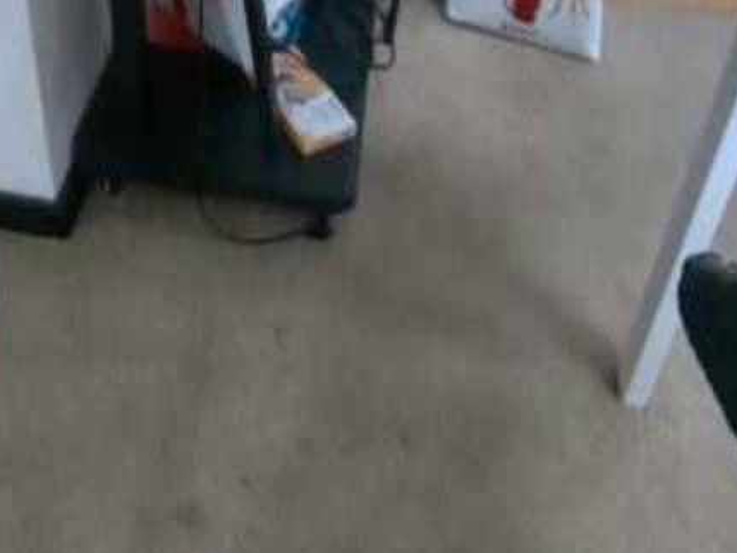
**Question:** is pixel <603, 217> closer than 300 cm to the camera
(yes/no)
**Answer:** Yes.

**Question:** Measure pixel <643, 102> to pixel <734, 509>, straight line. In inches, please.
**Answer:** 25.9 in.

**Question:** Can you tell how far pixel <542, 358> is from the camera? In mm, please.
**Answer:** 1121 mm.

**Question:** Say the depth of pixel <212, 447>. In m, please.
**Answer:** 0.968 m.

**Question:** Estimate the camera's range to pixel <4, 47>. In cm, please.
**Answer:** 98.5 cm.

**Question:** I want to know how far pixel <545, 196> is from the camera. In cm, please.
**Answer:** 132.2 cm.

